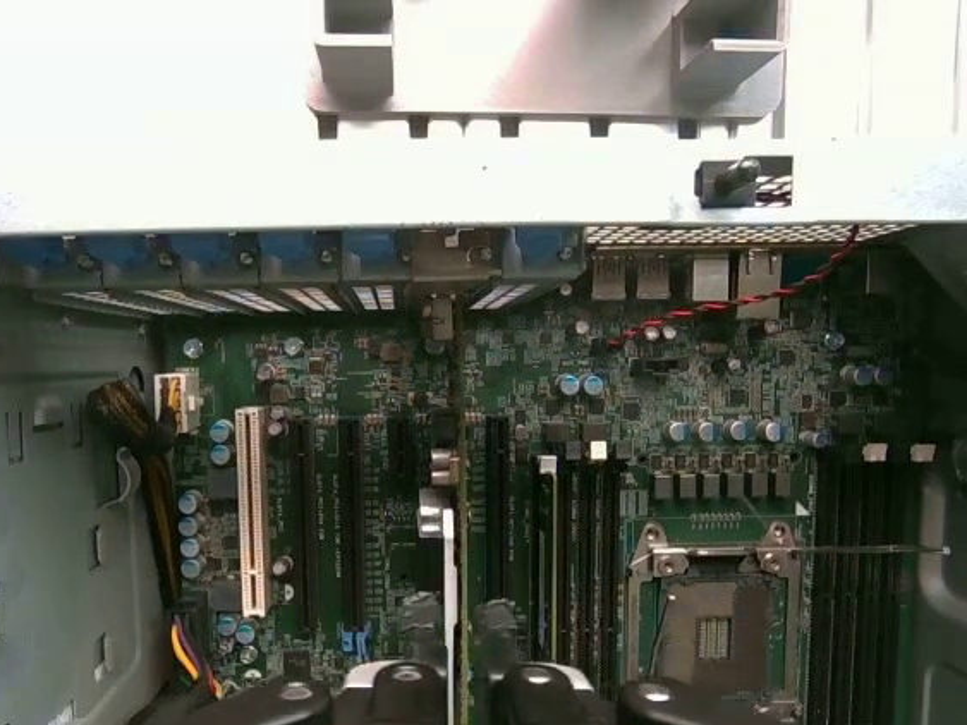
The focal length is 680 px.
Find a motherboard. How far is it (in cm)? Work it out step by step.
Position in the image: (608, 480)
Endpoints: (182, 579), (901, 484)
Size in the image = sqrt((901 - 182)**2 + (579 - 484)**2) = 725 px
True size ~ 31.3 cm
Distance from the camera = focal length * true size / size in the image = 680 * 31.3 / 725 = 29.4 cm
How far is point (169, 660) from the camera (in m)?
0.291
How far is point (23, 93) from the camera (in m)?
0.284
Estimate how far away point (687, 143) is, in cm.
13.2
